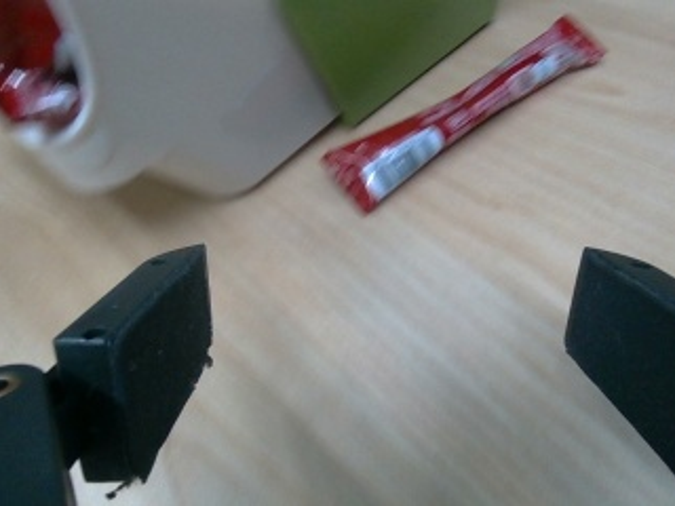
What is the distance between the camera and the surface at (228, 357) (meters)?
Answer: I'd estimate 0.137 meters.
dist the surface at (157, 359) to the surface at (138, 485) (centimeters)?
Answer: It's about 6.2 centimeters.
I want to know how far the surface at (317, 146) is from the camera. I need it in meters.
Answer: About 0.189 meters.
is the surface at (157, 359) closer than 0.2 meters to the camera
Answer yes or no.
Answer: Yes
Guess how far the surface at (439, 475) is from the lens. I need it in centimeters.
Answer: Roughly 11.3 centimeters from the viewpoint.
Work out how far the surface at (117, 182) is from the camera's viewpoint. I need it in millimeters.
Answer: 129 millimeters.
